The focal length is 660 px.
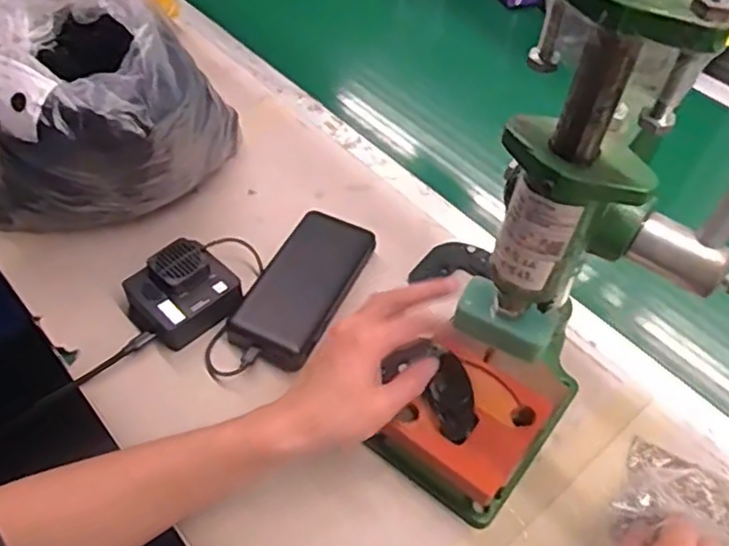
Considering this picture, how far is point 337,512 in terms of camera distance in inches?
18.81

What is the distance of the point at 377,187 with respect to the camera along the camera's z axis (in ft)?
2.246

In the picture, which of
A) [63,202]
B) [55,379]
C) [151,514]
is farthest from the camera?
[55,379]

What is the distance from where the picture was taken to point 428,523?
1.590ft

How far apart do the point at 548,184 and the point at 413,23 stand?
92.2 cm

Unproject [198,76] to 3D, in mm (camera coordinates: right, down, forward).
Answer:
(-158, -188, 631)

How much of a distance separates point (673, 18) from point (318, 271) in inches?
15.40

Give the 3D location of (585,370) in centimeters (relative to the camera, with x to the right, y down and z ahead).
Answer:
(18.8, 8.3, 56.9)

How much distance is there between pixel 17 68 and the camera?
52.7cm

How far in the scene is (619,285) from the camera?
65.7cm

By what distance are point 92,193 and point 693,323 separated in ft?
1.840

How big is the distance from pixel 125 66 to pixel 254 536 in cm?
38.3

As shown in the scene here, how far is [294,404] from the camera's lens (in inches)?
17.60

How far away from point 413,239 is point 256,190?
17.0 centimetres

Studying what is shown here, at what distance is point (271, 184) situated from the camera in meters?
0.688

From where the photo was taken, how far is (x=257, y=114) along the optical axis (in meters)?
0.767

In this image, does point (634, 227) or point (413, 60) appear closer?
point (634, 227)

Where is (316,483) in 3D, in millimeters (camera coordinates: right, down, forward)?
(-35, 154, 483)

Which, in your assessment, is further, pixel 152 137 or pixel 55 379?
pixel 55 379

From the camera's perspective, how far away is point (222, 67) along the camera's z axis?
2.707ft

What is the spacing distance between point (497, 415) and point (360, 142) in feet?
1.200

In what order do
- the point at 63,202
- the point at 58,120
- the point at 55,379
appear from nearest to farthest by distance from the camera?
the point at 58,120, the point at 63,202, the point at 55,379

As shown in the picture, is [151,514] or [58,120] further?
[58,120]
